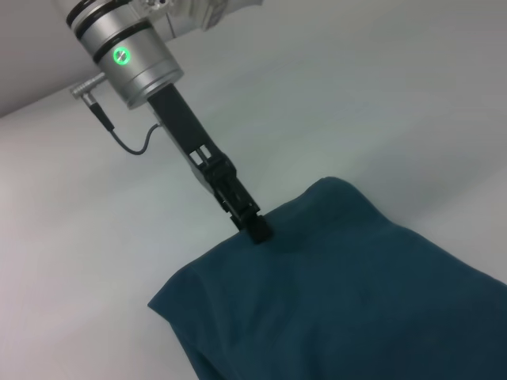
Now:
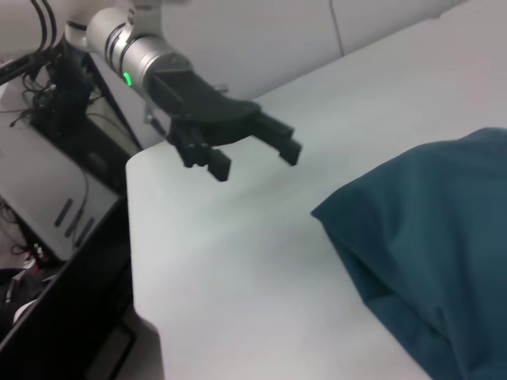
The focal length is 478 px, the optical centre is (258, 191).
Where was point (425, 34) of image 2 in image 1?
[252, 20]
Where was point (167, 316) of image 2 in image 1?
out of view
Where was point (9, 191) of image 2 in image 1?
out of view
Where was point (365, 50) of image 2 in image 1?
[198, 32]
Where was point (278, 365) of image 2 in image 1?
[110, 351]
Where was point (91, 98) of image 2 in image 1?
out of view
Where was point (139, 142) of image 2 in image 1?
out of view
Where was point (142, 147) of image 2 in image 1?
out of view
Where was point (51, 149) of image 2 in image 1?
out of view
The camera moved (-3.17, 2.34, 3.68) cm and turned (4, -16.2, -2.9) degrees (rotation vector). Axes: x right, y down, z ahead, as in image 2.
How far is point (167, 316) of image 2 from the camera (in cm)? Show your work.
In image 1: out of view, so can't triangulate
Depth ≈ 48.7 cm
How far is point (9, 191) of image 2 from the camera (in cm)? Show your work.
In image 1: out of view, so can't triangulate
Depth ≈ 130.5 cm
